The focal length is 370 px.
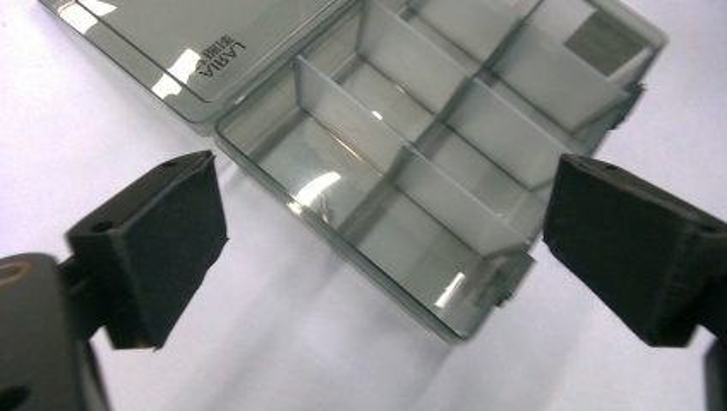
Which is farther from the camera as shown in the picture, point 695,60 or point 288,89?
point 695,60

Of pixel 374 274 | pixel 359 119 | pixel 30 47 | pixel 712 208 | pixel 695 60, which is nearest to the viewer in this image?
pixel 374 274

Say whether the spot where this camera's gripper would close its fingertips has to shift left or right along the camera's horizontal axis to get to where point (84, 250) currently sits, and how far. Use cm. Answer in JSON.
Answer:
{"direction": "left", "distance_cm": 5.0}

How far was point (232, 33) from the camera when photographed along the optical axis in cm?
18.6

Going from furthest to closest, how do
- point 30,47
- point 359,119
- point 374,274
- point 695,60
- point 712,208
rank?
1. point 695,60
2. point 712,208
3. point 30,47
4. point 359,119
5. point 374,274

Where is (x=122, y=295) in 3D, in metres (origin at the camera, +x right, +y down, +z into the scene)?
(-0.041, 0.015, 0.063)

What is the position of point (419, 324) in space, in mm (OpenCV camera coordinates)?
(26, 57, 177)

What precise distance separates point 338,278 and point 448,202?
0.06m

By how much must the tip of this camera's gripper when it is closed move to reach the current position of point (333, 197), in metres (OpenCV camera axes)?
(-0.020, 0.001, 0.081)

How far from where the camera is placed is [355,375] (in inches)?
6.57

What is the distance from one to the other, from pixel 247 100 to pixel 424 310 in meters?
0.11

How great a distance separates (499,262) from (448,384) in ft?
0.20

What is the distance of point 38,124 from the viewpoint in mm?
178

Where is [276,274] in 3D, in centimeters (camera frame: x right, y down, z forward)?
(-4.1, 3.2, 17.5)

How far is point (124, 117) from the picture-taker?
0.18m

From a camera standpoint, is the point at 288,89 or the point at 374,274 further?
the point at 288,89

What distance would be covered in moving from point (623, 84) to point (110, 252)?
25.8 centimetres

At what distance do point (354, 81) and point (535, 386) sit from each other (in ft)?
0.60

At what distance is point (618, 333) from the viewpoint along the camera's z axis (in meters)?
0.19

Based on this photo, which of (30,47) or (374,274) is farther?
(30,47)

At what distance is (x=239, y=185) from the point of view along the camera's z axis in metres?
0.18

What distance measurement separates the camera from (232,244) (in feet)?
0.58

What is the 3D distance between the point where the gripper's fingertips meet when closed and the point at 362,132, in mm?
73

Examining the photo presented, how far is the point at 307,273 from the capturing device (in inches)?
6.96

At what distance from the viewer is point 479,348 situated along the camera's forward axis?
0.18m

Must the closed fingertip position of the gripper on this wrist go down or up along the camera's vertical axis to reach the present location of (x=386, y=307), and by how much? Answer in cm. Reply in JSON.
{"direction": "down", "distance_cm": 5.3}

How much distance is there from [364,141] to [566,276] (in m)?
0.13
